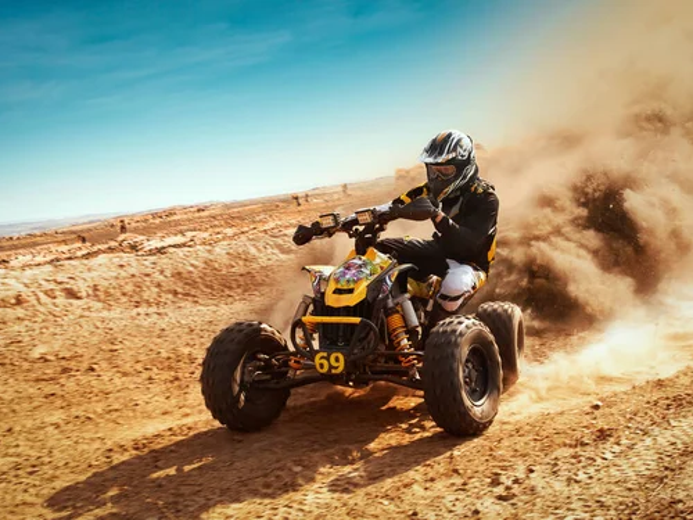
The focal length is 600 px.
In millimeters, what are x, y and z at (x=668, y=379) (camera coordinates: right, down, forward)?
(3119, 1153, 5765)

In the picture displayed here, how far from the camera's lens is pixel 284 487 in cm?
427

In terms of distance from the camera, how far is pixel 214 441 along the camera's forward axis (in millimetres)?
5518

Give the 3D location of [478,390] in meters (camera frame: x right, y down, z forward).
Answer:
(1.16, 1.14, 5.26)

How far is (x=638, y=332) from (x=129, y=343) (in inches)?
296

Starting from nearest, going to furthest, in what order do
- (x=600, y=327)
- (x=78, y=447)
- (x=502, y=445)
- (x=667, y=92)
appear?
(x=502, y=445)
(x=78, y=447)
(x=600, y=327)
(x=667, y=92)

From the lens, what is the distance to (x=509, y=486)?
12.4 ft

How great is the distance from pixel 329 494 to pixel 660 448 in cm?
220

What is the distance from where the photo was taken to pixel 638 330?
823 cm

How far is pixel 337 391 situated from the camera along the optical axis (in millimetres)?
6947

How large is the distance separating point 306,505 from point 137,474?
1.71 metres

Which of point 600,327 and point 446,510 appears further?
point 600,327

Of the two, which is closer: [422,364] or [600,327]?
[422,364]

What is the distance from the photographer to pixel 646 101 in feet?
44.5

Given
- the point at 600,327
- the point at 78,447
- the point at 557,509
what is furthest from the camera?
the point at 600,327

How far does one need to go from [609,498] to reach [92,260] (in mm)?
11874

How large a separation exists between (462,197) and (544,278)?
12.0 feet

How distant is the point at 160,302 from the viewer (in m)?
11.8

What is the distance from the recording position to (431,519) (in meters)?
3.56

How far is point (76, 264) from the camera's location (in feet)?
40.1

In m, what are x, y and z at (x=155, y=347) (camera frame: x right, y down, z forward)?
(-2.96, 1.36, 9.36)

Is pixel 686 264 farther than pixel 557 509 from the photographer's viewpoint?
Yes

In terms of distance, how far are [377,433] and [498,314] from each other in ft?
6.25
